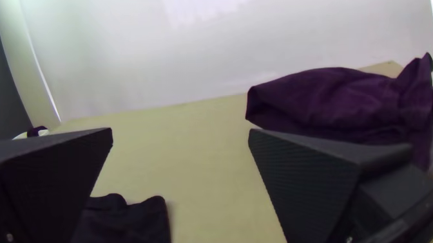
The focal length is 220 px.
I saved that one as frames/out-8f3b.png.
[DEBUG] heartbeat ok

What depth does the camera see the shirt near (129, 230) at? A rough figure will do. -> 249 millimeters
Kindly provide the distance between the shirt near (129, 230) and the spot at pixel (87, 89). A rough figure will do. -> 886 millimeters
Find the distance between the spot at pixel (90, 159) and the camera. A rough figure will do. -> 79 millimeters
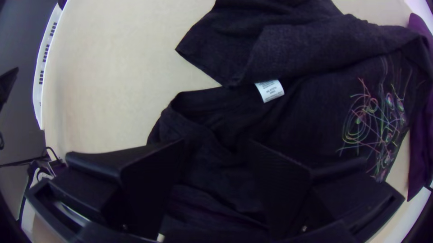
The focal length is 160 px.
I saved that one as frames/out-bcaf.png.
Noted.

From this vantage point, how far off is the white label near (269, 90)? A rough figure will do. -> 112 millimeters
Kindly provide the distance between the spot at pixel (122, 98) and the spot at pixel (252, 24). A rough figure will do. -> 178 millimeters
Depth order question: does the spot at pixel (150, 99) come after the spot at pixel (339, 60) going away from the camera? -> yes
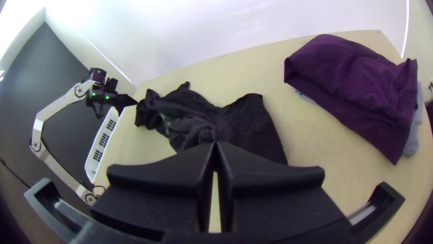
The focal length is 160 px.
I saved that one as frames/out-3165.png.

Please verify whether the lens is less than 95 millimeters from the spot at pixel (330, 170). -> no
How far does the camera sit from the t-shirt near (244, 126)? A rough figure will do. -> 308 millimeters
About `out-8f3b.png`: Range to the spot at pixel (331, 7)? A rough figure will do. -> 512 millimeters
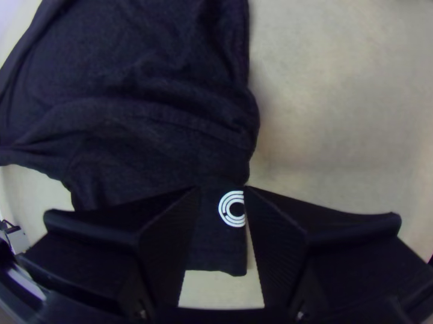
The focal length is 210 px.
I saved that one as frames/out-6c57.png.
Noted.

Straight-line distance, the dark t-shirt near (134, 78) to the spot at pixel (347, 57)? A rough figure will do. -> 165 millimeters
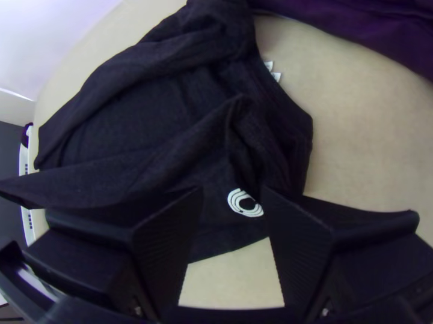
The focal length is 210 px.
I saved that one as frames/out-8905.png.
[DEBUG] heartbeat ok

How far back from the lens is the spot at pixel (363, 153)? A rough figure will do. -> 137 millimeters
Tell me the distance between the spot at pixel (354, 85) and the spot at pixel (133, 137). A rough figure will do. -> 251 millimeters
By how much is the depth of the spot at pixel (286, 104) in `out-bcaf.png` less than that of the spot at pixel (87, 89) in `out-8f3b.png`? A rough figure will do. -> 801 millimeters
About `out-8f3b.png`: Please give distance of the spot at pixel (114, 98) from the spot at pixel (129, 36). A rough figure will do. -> 295 millimeters
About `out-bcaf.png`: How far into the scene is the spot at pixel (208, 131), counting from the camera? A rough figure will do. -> 127 millimeters
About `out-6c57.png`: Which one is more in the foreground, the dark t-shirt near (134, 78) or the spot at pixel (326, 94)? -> the spot at pixel (326, 94)
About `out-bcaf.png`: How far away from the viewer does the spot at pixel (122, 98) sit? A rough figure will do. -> 180 millimeters
